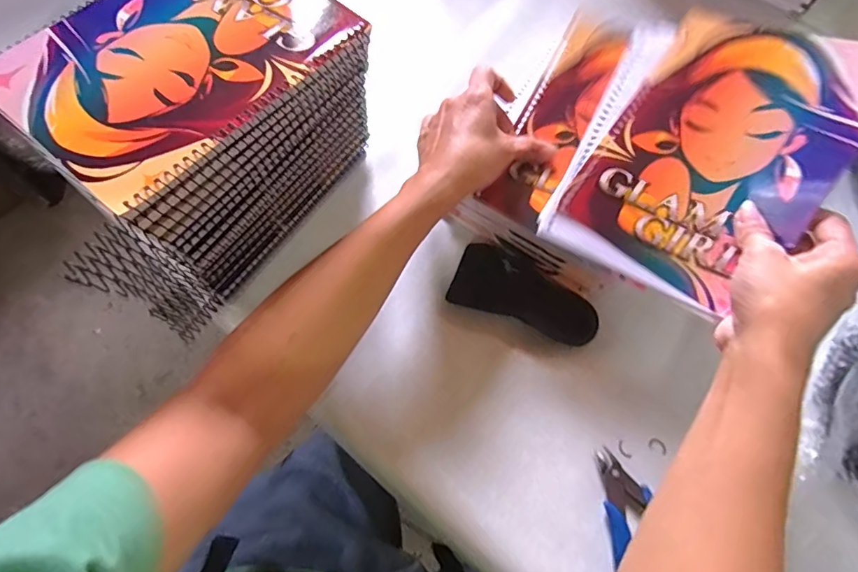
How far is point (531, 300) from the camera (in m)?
0.40
